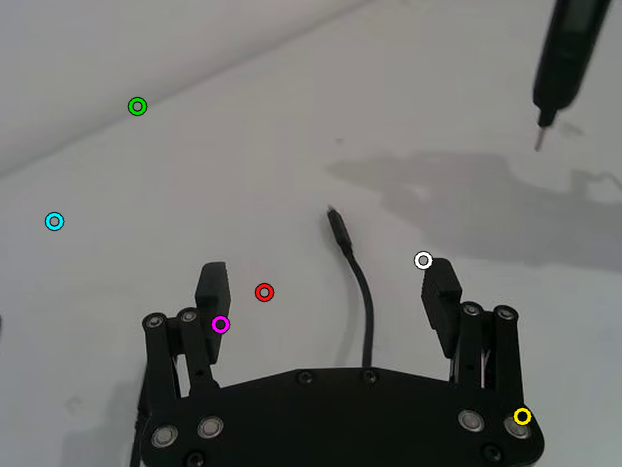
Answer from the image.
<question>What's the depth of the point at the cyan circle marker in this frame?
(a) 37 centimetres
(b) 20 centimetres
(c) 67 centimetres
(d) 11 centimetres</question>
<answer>(a)</answer>
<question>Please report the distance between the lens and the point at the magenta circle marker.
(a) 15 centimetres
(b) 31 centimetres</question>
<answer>(a)</answer>
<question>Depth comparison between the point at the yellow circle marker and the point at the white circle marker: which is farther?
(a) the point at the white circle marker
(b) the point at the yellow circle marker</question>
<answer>(a)</answer>
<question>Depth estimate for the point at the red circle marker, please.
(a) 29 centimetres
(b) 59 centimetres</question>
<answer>(a)</answer>
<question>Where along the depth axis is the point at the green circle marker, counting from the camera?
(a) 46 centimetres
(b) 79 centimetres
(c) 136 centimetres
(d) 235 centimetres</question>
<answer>(a)</answer>
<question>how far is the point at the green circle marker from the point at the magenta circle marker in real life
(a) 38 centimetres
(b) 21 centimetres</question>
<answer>(a)</answer>
